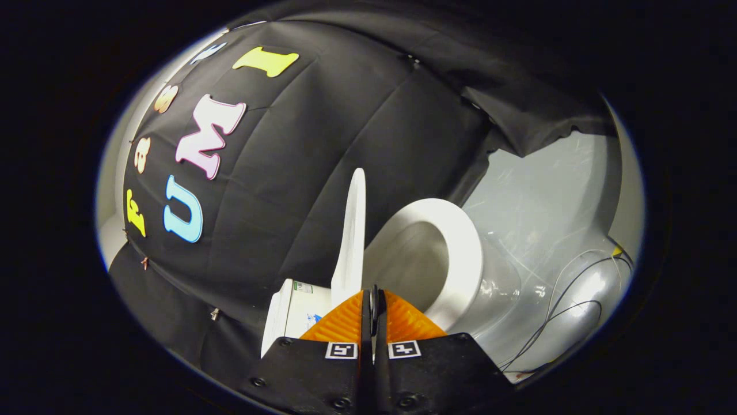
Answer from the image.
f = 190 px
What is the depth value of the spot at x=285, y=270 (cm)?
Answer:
Estimated at 74 centimeters.
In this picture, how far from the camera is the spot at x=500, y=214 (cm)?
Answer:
Close to 55 centimeters.
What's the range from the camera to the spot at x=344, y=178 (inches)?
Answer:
About 26 inches from the camera.
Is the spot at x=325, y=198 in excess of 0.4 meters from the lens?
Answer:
yes
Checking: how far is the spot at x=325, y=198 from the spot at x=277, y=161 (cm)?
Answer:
roughly 23 centimeters
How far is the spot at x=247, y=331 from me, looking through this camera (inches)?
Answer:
The depth is 29 inches.
